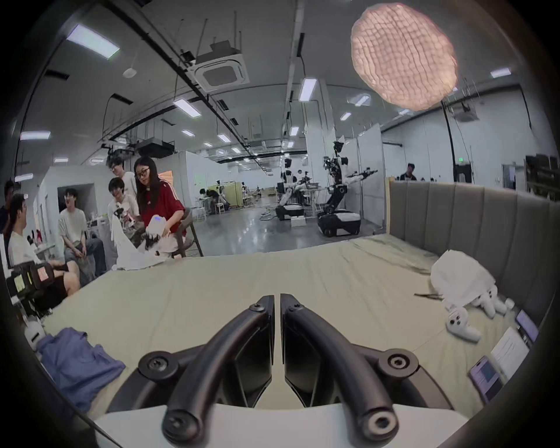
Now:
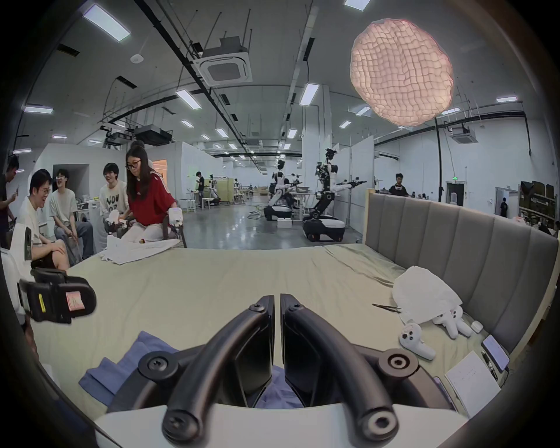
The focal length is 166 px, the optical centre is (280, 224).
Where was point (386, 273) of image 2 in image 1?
[418, 261]
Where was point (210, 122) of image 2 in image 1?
[211, 128]
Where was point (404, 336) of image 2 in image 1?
[452, 322]
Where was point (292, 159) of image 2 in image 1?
[297, 157]
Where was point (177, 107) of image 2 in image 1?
[176, 118]
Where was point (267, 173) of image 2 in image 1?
[273, 174]
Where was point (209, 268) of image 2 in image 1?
[235, 275]
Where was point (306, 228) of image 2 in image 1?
[322, 224]
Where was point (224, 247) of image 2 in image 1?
[237, 251]
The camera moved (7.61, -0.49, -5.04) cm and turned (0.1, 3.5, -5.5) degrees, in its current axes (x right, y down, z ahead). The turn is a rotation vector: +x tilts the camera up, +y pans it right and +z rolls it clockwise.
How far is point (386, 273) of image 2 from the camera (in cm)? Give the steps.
Match in image 1: (418, 261)
Lens distortion: too large to triangulate
Depth by eye ≈ 64.5 cm
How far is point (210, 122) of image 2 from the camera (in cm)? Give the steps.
Match in image 1: (211, 128)
Lens distortion: too large to triangulate
Depth by eye ≈ 625.2 cm
